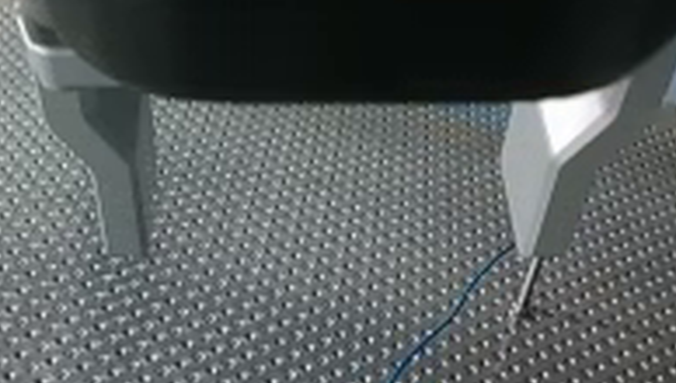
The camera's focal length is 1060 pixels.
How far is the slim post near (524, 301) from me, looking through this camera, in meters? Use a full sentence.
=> Relative to the camera, the slim post near (524, 301) sits at a depth of 0.783 m.
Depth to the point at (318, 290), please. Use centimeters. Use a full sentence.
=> From where the picture was taken, the point at (318, 290) is about 76.5 cm away.
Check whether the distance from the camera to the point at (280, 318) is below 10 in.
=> No.
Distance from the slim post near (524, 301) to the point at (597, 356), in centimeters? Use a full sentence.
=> From the point at (597, 356) to the slim post near (524, 301) it is 6.3 cm.
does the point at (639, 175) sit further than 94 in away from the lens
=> No.
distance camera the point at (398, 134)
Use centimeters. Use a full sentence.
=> From where the picture was taken, the point at (398, 134) is about 97.9 cm away.
